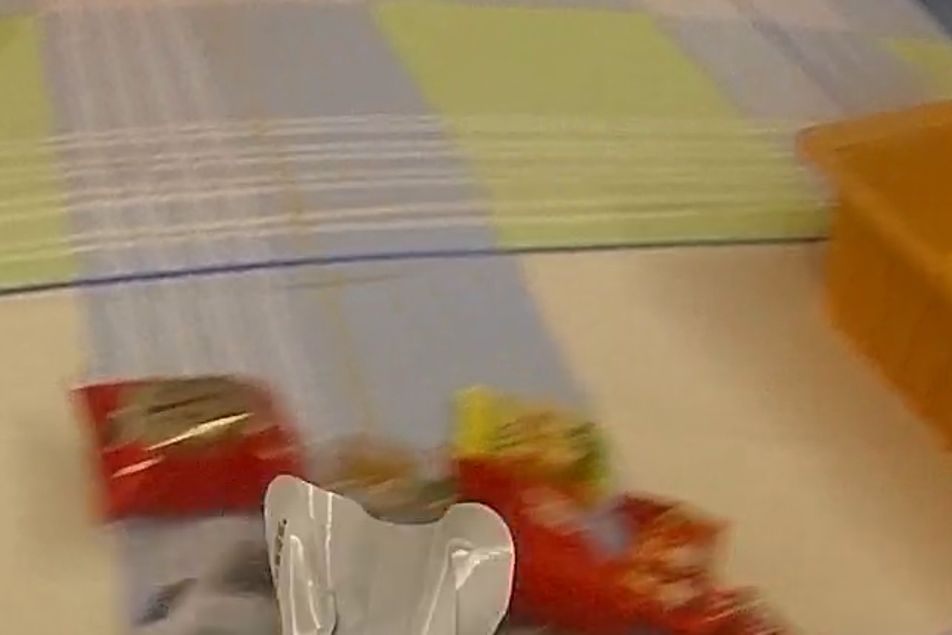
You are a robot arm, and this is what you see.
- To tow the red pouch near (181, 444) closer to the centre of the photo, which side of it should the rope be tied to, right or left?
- right
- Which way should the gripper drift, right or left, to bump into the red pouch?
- left
